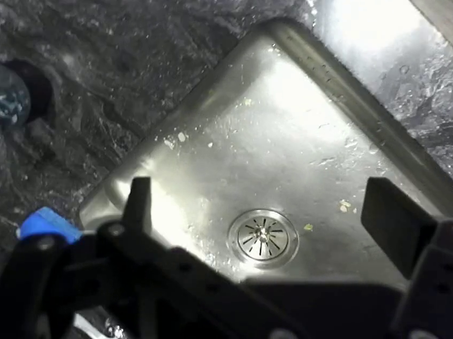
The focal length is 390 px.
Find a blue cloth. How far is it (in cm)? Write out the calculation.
Pixel: (44, 223)
Edge pixels: (23, 222), (75, 226)
Size in pixels = √((75 - 23)² + (226 - 222)²) = 52 px
Physical size ≈ 6.9 cm
Depth = focal length × physical size / size in pixels = 390 × 6.9 / 52 = 51.8 cm
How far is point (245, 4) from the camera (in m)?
0.41
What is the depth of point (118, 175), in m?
0.50
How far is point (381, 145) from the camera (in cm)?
41.6
